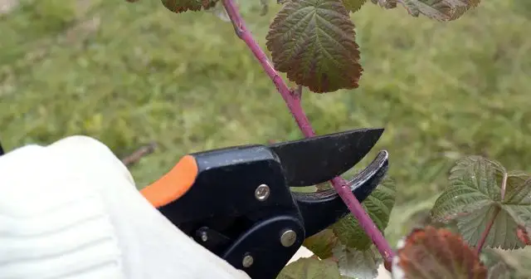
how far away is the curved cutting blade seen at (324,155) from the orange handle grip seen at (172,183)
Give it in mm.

Approximately 83 mm.

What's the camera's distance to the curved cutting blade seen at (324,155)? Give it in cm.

Estimated at 48.0 cm.

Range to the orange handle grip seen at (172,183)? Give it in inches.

The orange handle grip seen at (172,183) sits about 17.4 in away.

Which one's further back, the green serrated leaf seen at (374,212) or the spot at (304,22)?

That would be the green serrated leaf seen at (374,212).

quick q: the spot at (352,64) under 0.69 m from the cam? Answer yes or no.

yes

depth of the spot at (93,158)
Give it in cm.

41.0 cm.

